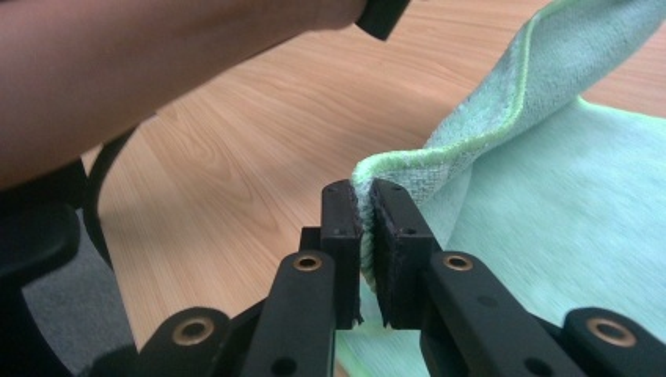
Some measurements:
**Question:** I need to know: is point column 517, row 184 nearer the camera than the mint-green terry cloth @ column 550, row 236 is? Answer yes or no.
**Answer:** No

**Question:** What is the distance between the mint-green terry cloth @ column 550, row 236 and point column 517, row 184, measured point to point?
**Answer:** 0.040 m

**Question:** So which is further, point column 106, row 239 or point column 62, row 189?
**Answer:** Point column 62, row 189

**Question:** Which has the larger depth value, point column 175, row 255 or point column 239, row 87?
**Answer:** Point column 239, row 87

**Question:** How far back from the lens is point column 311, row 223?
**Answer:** 0.221 m

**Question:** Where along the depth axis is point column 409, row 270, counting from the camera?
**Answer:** 0.076 m

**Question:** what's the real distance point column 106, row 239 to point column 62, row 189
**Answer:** 0.133 m

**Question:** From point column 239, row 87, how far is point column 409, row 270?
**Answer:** 0.381 m

